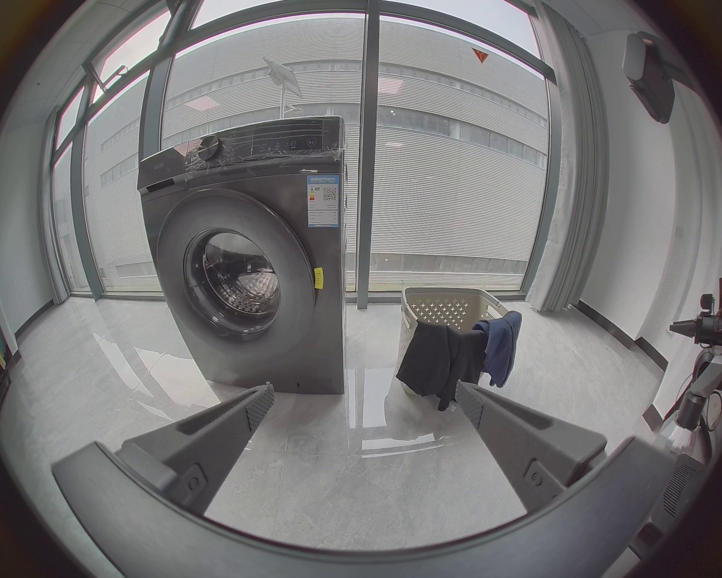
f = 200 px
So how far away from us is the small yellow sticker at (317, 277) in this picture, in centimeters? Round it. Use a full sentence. In camera coordinates, the small yellow sticker at (317, 277) has a depth of 46 cm.
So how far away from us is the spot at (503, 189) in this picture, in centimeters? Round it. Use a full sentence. In camera coordinates, the spot at (503, 189) has a depth of 111 cm.
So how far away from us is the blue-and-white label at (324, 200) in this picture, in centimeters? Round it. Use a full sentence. In camera coordinates, the blue-and-white label at (324, 200) has a depth of 38 cm.
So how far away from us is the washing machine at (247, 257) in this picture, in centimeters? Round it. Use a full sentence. In camera coordinates, the washing machine at (247, 257) has a depth of 48 cm.
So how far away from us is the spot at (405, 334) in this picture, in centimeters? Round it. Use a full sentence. In camera coordinates, the spot at (405, 334) has a depth of 67 cm.
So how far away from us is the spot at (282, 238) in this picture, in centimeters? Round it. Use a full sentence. In camera coordinates, the spot at (282, 238) has a depth of 38 cm.
